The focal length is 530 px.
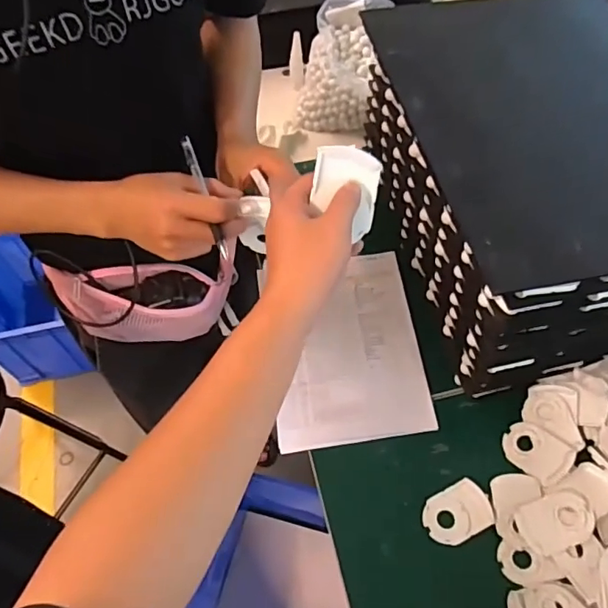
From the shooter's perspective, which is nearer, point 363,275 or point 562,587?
point 562,587

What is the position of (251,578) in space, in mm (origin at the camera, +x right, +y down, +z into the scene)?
(-135, 710, 1346)

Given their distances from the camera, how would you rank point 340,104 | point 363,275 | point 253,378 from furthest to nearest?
1. point 340,104
2. point 363,275
3. point 253,378

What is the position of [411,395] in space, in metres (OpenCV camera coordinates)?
(0.146, 0.125, 0.715)

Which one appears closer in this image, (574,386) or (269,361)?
(269,361)

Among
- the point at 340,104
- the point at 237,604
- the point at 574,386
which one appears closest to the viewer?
the point at 574,386

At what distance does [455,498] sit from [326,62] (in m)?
0.738

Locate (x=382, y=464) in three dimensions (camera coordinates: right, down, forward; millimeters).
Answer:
(100, 204, 666)

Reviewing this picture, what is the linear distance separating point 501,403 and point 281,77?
2.516ft

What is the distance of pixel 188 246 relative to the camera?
54.4 cm

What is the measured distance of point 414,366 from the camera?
2.410ft

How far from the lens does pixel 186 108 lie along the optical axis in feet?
2.283

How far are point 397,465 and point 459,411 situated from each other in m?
0.113

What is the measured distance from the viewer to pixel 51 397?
169.1cm

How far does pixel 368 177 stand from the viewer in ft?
1.504

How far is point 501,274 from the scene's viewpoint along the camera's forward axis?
1.638 ft

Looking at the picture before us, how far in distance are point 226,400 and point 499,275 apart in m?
0.290

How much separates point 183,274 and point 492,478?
1.595 feet

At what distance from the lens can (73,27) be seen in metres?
0.473

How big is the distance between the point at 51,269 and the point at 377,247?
1.574 ft

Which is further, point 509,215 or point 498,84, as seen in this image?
point 498,84

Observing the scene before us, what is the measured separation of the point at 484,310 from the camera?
0.575 meters

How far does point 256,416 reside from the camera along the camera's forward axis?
381 millimetres
